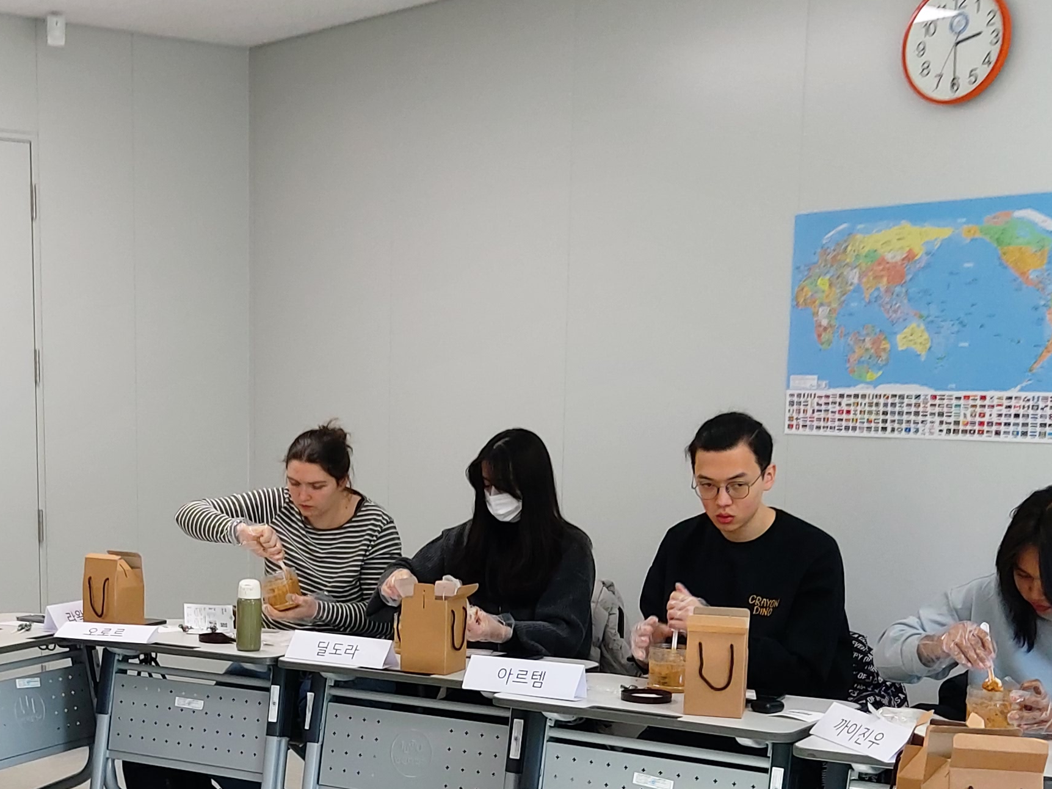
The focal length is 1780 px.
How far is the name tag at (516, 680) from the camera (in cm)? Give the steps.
Edge pixels: (463, 674), (586, 683)
Real size ≈ 28.8 cm
Size in pixels = √((586 − 463)² + (683 − 674)²) = 123 px
Depth = focal length × real size ÷ size in pixels = 1780 × 28.8 ÷ 123 = 416.8 cm
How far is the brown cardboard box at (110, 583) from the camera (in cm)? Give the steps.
Edge pixels: (113, 551), (113, 623)
Real size ≈ 21.3 cm
Size in pixels = 623 − 551 = 72 px
Depth = focal length × real size ÷ size in pixels = 1780 × 21.3 ÷ 72 = 526.6 cm
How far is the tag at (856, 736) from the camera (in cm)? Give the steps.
Edge pixels: (814, 723), (909, 738)
Real size ≈ 19.6 cm
Size in pixels = √((909 − 814)² + (738 − 723)²) = 96 px
Depth = focal length × real size ÷ size in pixels = 1780 × 19.6 ÷ 96 = 363.4 cm
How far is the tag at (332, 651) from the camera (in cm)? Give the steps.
Edge pixels: (288, 644), (392, 656)
Real size ≈ 27.3 cm
Size in pixels = √((392 − 288)² + (656 − 644)²) = 105 px
Depth = focal length × real size ÷ size in pixels = 1780 × 27.3 ÷ 105 = 462.8 cm
